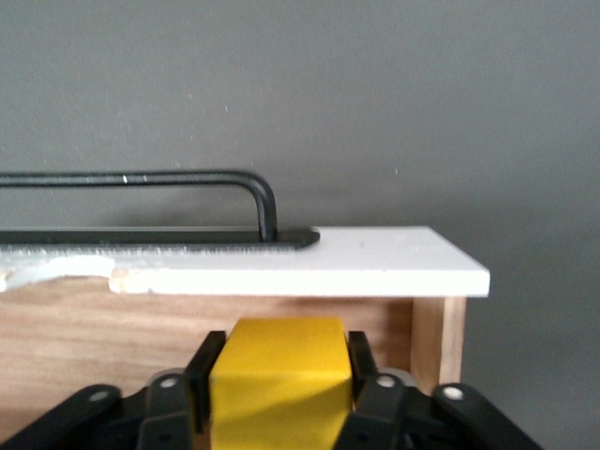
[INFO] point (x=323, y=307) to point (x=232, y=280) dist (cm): 13.6
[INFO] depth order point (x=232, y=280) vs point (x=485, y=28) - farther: point (x=485, y=28)
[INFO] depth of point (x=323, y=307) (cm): 27.8
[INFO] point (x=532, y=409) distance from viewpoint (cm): 34.6
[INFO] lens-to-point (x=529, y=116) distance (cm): 29.3
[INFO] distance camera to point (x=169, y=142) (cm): 30.7
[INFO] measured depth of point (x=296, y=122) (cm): 30.1
